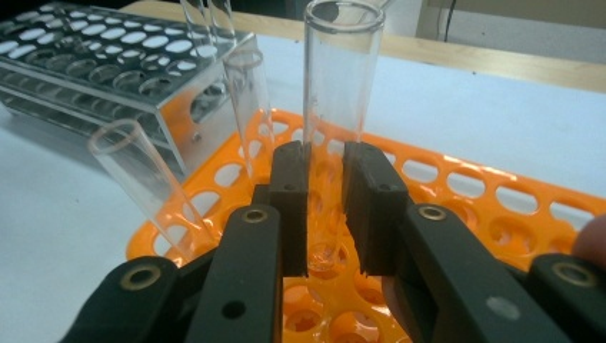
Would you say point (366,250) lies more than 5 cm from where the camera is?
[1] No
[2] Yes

2

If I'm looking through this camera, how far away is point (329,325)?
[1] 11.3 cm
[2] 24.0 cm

1

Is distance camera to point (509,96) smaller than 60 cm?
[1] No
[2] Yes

2

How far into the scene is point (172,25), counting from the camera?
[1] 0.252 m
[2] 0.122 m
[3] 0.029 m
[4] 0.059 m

1

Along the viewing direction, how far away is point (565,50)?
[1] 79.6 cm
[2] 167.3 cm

2

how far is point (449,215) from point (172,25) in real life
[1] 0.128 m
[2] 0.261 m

2

